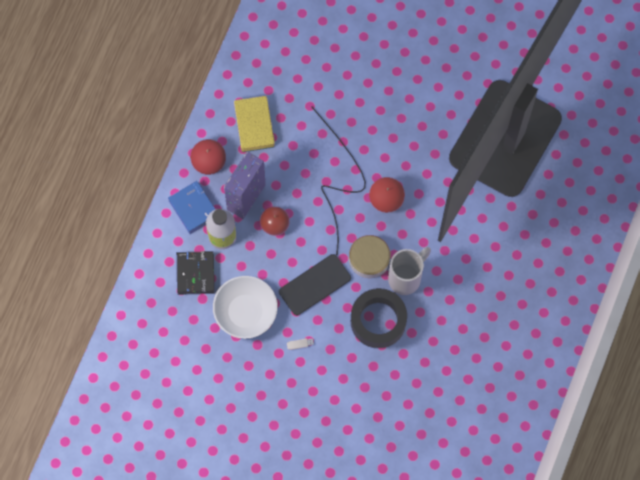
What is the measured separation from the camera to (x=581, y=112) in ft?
14.400

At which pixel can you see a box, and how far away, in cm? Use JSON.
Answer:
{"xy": [195, 272], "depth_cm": 426.2}

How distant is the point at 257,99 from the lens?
4.363 m

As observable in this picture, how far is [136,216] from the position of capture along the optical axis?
5.030 metres

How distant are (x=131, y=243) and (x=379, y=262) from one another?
0.944 metres

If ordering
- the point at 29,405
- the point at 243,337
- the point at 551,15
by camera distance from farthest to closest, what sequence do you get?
1. the point at 29,405
2. the point at 243,337
3. the point at 551,15

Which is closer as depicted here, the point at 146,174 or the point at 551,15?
the point at 551,15

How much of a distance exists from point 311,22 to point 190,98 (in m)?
0.744

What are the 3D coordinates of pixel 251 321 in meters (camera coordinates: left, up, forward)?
(0.139, -0.166, 4.258)

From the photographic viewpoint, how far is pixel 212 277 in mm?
4259

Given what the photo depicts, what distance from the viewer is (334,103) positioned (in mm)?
4392

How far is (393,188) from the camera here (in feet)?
14.015

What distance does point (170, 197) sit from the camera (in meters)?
4.303

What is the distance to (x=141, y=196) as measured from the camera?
16.548ft

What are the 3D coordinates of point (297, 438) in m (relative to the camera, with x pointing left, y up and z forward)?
(0.045, -0.398, 4.197)

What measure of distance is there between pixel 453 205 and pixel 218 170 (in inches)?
21.90

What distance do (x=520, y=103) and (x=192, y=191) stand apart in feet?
2.319

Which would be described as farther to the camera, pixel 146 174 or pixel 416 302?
pixel 146 174
